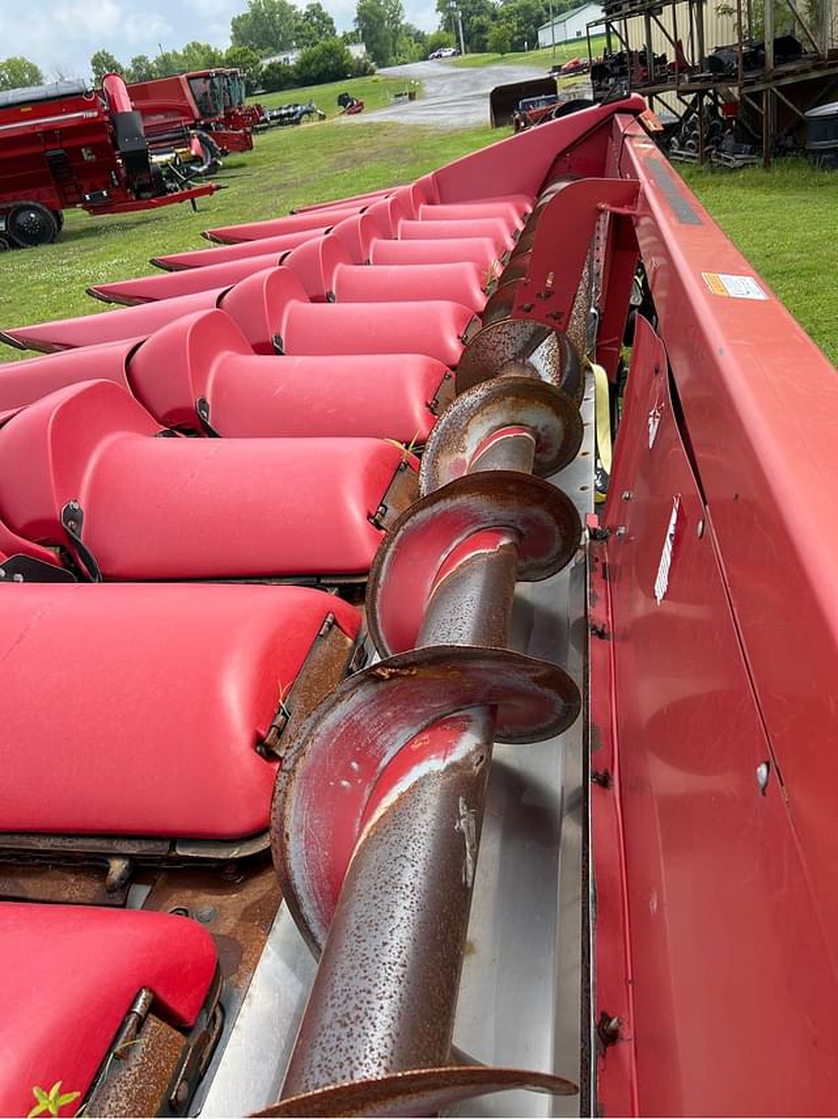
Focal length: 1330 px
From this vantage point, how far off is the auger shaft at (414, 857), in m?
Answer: 2.239
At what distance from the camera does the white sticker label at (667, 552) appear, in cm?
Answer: 234.6
